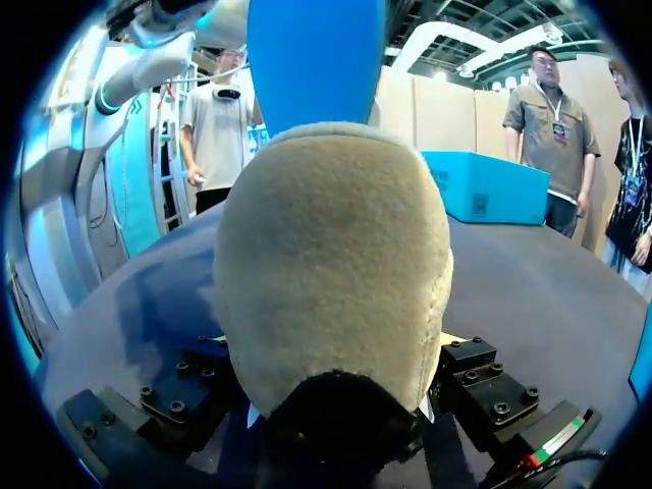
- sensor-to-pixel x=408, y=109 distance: 175 centimeters
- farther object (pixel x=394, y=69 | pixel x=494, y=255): Pixel x=394, y=69
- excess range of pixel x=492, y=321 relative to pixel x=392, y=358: 9 centimeters
